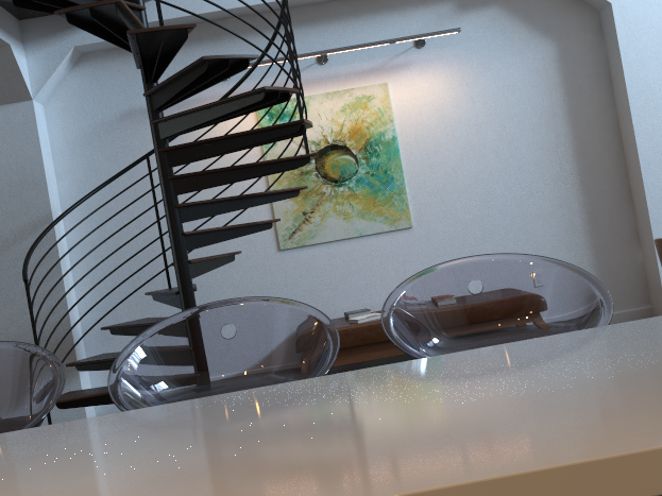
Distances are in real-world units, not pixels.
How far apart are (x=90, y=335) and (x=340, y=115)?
2686mm

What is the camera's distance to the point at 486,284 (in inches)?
94.4

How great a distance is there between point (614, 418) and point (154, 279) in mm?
6711

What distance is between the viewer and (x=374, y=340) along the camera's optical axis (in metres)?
6.75

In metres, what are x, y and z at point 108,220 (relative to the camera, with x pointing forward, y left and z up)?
(6.91, 1.63, 0.20)

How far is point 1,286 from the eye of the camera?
728 cm

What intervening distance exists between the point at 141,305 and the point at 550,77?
150 inches

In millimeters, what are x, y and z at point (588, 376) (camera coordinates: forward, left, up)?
(1419, -385, -192)

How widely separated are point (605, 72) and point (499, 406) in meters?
6.91

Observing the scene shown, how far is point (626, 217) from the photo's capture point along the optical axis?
7.73 meters

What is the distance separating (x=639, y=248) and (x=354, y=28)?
2.95 meters

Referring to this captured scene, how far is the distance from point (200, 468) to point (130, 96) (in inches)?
263

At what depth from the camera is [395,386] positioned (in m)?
1.62

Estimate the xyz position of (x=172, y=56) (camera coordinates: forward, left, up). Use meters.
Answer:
(5.63, 0.95, 1.15)

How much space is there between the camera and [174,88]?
5.73 metres

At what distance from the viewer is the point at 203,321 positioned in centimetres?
235

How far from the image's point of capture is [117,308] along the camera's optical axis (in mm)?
7605

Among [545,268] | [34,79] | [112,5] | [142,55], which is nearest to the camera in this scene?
[545,268]

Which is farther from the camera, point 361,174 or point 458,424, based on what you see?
point 361,174

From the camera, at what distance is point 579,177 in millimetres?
7715

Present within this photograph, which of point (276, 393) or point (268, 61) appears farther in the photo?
point (268, 61)

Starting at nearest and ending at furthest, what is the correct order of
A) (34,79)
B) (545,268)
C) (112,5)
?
(545,268) → (112,5) → (34,79)

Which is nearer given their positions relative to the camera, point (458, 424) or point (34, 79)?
point (458, 424)
